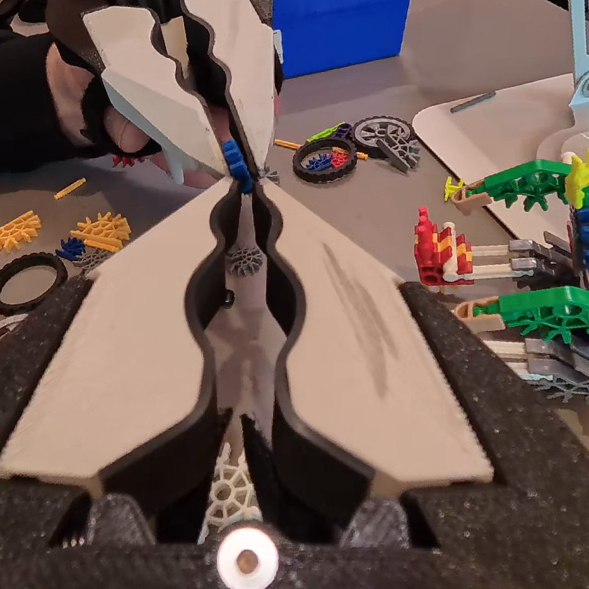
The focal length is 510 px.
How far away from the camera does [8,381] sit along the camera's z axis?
74 mm

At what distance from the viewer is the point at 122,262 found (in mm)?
97

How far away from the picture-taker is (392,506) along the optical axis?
6.4 cm

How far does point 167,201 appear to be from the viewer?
1.081ft

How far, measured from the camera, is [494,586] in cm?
5.6

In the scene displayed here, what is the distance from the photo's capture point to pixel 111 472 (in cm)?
6.5

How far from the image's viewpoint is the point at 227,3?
18.2 cm

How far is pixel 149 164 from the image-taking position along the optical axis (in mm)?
359

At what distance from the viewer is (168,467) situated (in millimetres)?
70
